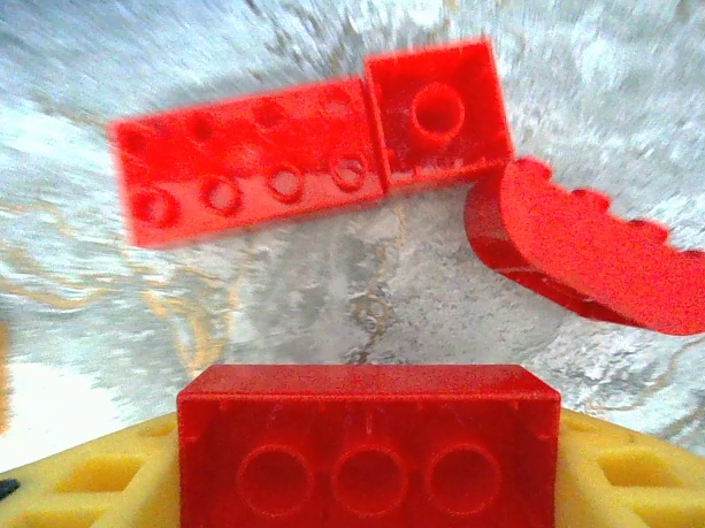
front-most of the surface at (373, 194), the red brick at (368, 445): the red brick at (368, 445)
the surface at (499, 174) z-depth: 10.3 cm
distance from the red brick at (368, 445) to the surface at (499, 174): 6.7 cm
